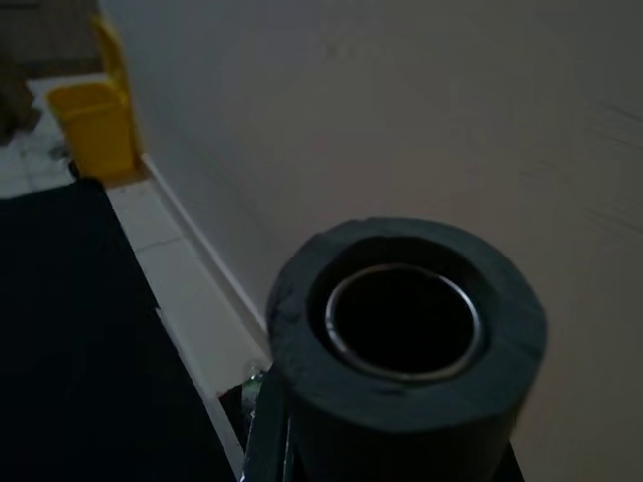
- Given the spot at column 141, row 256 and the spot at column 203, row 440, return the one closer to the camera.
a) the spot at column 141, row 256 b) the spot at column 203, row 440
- b) the spot at column 203, row 440
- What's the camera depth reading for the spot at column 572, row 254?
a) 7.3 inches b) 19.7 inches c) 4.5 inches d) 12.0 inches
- d) 12.0 inches
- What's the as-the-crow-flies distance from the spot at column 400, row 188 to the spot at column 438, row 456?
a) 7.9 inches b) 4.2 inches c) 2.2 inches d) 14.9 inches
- d) 14.9 inches
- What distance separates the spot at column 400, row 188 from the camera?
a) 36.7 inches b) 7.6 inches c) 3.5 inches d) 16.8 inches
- d) 16.8 inches
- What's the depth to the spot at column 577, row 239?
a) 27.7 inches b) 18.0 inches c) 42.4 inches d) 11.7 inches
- d) 11.7 inches
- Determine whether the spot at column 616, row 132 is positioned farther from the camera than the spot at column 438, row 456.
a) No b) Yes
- b) Yes
